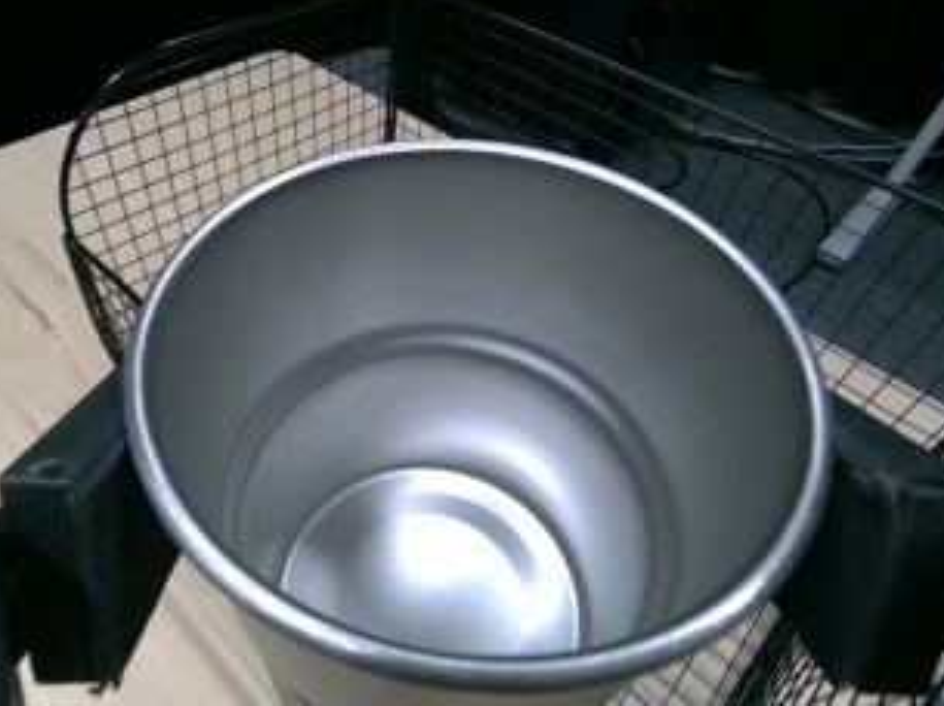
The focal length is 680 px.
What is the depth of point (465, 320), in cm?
10.3
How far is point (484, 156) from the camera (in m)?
0.086
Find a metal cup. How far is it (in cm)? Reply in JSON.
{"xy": [472, 428], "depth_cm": 11.3}
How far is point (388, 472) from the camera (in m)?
0.118
